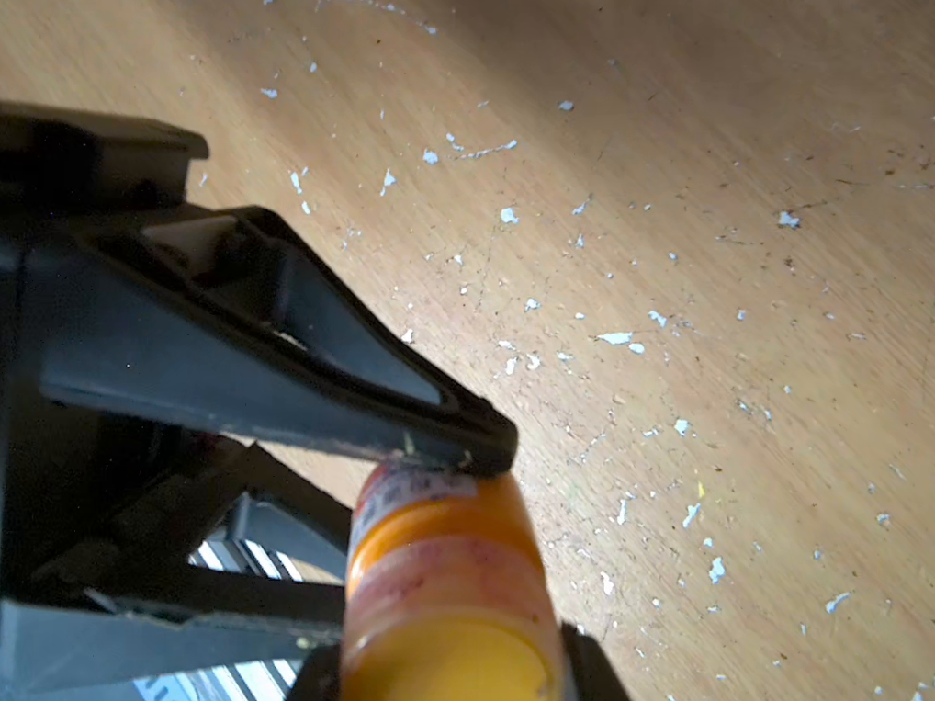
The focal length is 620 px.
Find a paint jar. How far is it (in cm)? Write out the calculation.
Position in the image: (454, 667)
Endpoints: (344, 615), (556, 629)
Size in pixels = √((556 - 344)² + (629 - 615)²) = 212 px
Actual size ≈ 2.9 cm
Distance = focal length · actual size / size in pixels = 620 · 2.9 / 212 = 8.5 cm
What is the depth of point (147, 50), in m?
0.370
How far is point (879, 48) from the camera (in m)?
0.224
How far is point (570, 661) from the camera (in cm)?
8.6
